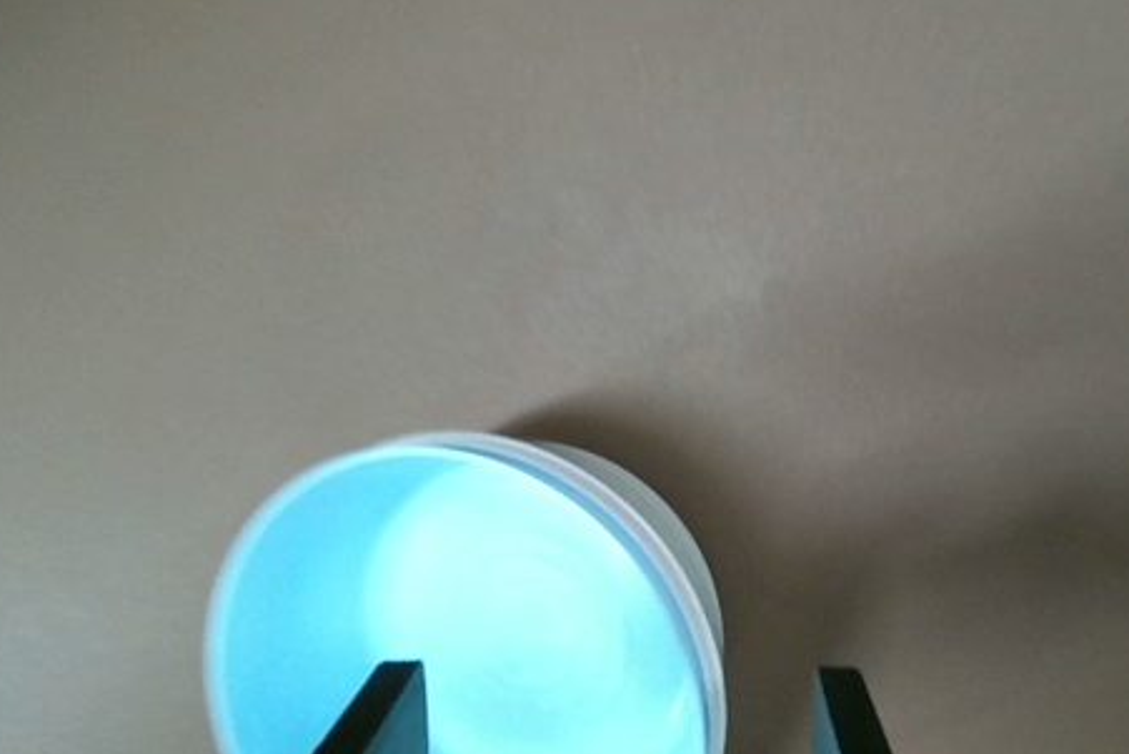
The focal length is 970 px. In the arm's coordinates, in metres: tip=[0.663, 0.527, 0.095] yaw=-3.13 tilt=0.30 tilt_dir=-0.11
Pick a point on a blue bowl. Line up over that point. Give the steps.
Blue bowl: at (471, 692)
Spot straight below the gripper: (703, 613)
Gap right in the picture ≈ -0.073 m
Gap up in the picture ≈ -0.038 m
Picture right, in the arm's axes = (cos(yaw), sin(yaw)) = (cos(-3.13), sin(-3.13)) = (-1.000, -0.012)
Picture up, in the arm's axes = (-sin(yaw), cos(yaw)) = (0.012, -1.000)
Move = gap right * picture right + gap up * picture up = -0.073 * (-1.000, -0.012) + (-0.038) * (0.012, -1.000) = (0.073, 0.039) m
Goal = tip + move = (0.663, 0.527) + (0.073, 0.039) = (0.736, 0.566) m
Length of the move = sqrt(0.073^2 + 0.039^2) = 0.083 m
Lined up already (within 0.02 m)? 0.083 >= 0.02, so no
